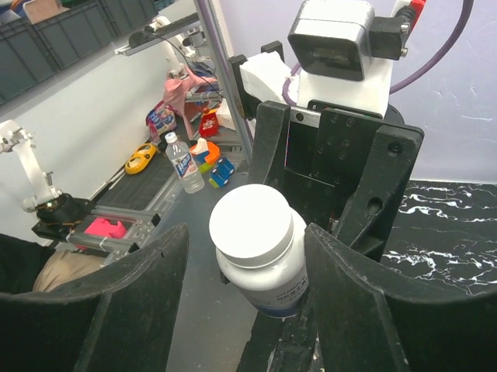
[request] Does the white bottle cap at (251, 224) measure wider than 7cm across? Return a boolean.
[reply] false
